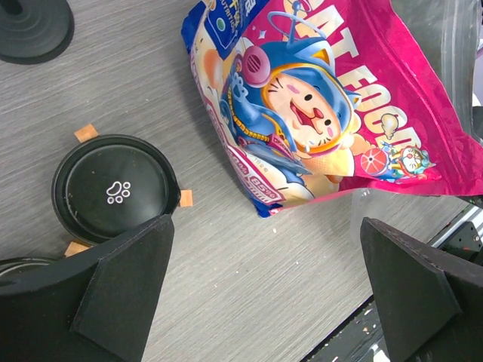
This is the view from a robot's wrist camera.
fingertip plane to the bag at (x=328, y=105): 13.4 centimetres.
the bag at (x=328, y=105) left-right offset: Right 4.9 centimetres.
